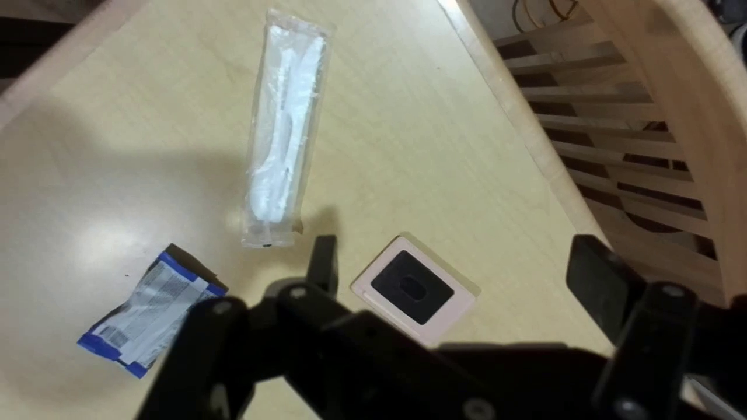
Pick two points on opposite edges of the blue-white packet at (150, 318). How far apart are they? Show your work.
True size ≈ 14.1 cm
Opposite edges: (110, 360), (202, 264)
Size in the image = sqrt((202 - 110)^2 + (360 - 264)^2) = 133 px
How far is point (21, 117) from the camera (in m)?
0.36
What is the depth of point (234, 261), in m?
0.42
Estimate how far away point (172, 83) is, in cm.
36.3
